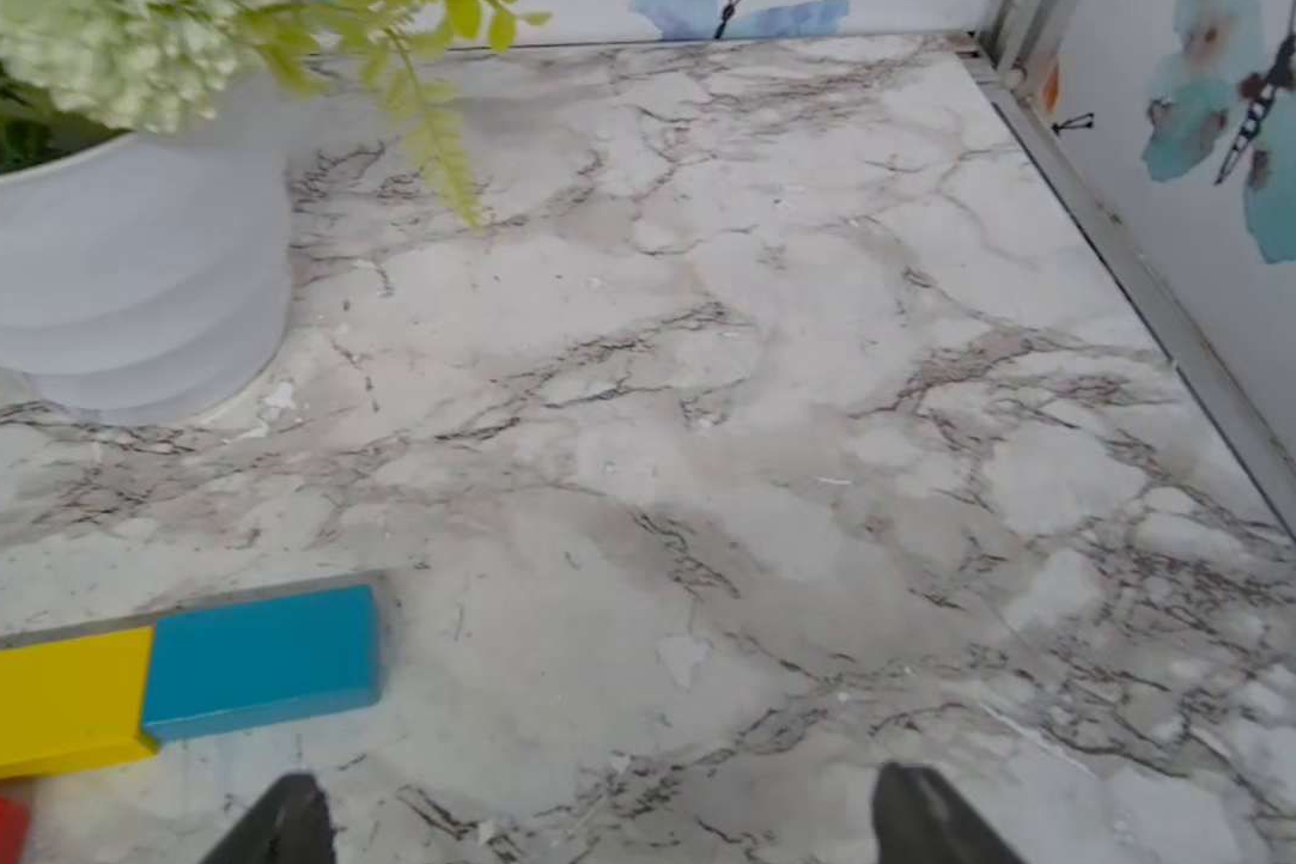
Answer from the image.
how long is the light-blue block
(a) 4.4 inches
(b) 2.4 inches
Answer:
b
camera to the light-blue block distance pls
(a) 8.8 inches
(b) 5.7 inches
(c) 13.4 inches
Answer:
a
